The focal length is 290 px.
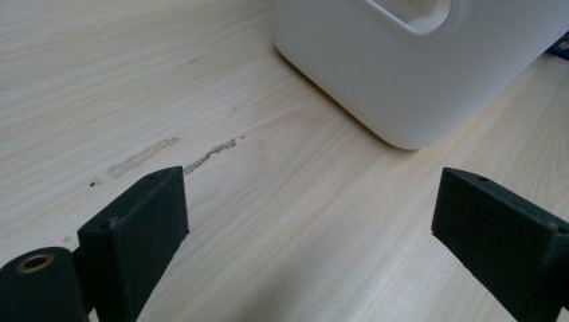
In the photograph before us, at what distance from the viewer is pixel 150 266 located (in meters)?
0.073

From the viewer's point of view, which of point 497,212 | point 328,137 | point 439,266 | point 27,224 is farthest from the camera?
point 328,137

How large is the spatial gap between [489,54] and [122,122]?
0.216 metres

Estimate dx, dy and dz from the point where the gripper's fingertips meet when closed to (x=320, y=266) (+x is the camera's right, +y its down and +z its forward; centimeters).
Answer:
(1.1, 5.2, 5.2)

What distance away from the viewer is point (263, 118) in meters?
0.216

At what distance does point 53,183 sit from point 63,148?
0.023 metres

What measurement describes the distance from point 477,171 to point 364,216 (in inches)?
4.53

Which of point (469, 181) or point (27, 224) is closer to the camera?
point (469, 181)

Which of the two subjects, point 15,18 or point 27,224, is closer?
point 27,224

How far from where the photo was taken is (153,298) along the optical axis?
140 millimetres

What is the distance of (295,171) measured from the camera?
0.197 metres

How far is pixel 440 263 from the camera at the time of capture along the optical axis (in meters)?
0.181

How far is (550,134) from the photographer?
0.279 meters

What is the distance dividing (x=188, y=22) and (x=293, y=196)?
188 millimetres

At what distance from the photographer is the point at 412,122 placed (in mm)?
195

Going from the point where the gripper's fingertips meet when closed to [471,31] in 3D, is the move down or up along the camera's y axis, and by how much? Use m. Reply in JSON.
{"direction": "up", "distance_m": 0.070}

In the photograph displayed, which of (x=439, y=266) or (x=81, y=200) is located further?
(x=439, y=266)

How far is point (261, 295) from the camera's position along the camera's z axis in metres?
0.151

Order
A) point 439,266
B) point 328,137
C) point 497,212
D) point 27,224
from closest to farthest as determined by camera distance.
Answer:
point 497,212
point 27,224
point 439,266
point 328,137

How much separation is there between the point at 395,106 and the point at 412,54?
0.038 meters

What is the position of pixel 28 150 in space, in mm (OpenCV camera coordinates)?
(-148, -6, 167)

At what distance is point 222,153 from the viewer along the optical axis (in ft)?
0.631

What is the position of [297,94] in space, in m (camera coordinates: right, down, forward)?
(0.010, -0.054, 0.237)

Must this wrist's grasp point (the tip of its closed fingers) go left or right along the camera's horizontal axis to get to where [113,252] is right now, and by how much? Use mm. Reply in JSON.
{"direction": "left", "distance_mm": 45}

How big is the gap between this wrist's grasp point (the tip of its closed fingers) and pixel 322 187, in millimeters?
83

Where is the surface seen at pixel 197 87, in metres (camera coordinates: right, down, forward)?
(-0.065, -0.055, 0.219)

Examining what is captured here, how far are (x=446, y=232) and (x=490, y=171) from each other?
0.185 metres
